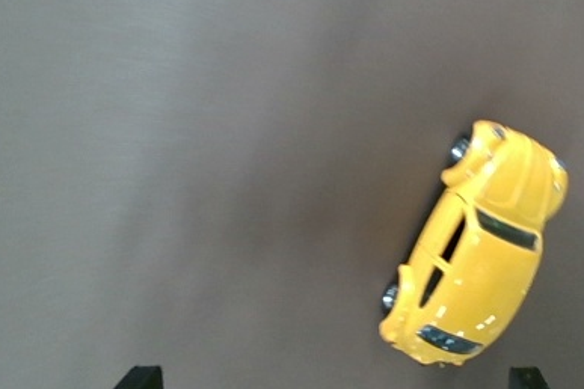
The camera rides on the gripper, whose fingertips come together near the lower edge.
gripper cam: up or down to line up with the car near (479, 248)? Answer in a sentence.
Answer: It's up.
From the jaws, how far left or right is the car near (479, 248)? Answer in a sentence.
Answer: I'd say 0.050 m right.
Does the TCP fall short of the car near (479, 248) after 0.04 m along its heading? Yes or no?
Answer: yes
